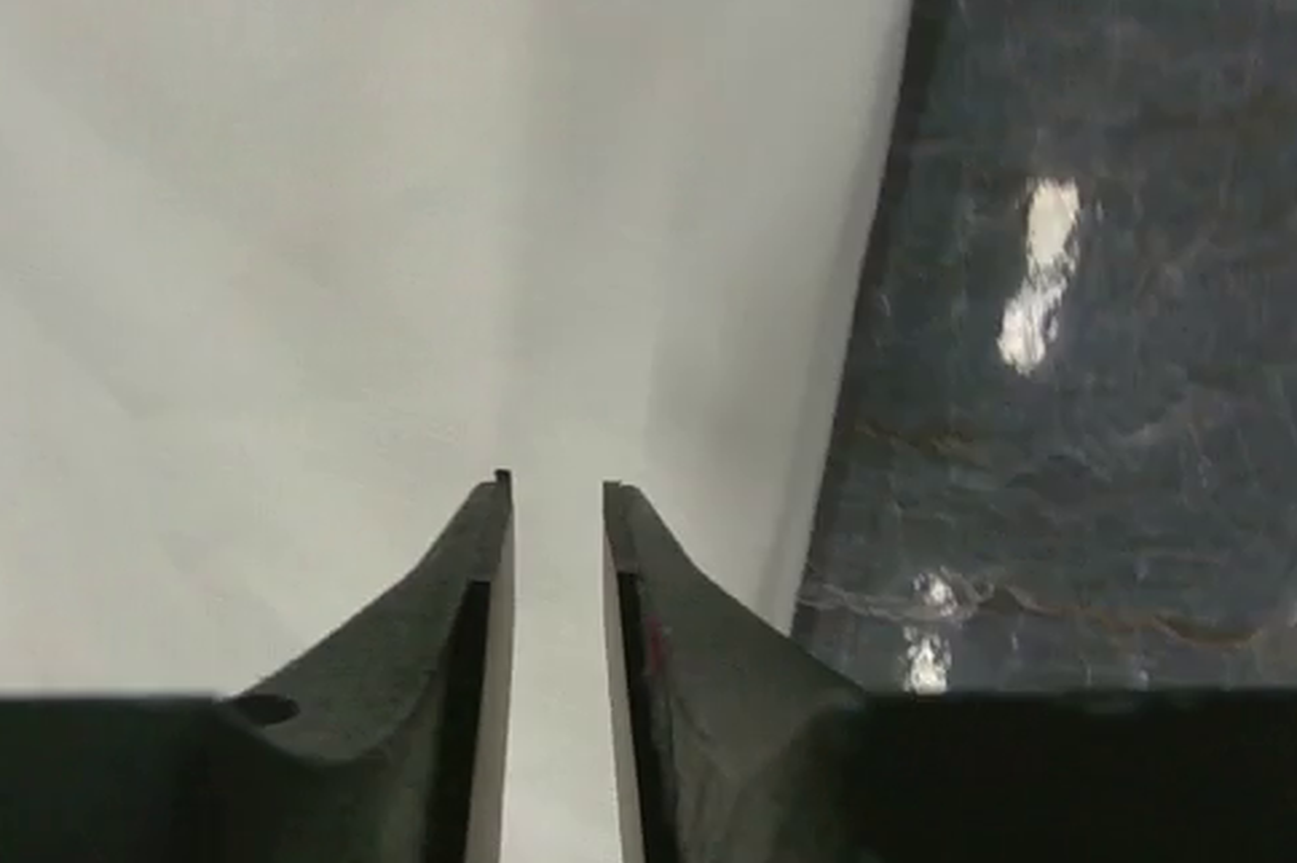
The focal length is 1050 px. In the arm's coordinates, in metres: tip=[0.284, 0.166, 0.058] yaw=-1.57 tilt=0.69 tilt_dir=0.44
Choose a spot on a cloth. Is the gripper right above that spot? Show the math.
Cloth: pixel (282, 124)
Going straight down, the gripper lands at: (642, 416)
Gap right in the image ≈ -0.070 m
Gap up in the image ≈ 0.052 m
Image right, in the arm's axes = (cos(yaw), sin(yaw)) = (cos(-1.57), sin(-1.57)) = (0.001, -1.000)
Image up, in the arm's axes = (-sin(yaw), cos(yaw)) = (1.000, 0.001)
Move = gap right × image right + gap up × image up = -0.070 × (0.001, -1.000) + 0.052 × (1.000, 0.001) = (0.052, 0.070) m
Target = tip + move = (0.284, 0.166) + (0.052, 0.070) = (0.336, 0.236) m
Length of the move = √(0.052² + 0.070²) = 0.087 m
Lined up (within 0.02 m)? 0.087 ≥ 0.02, so no
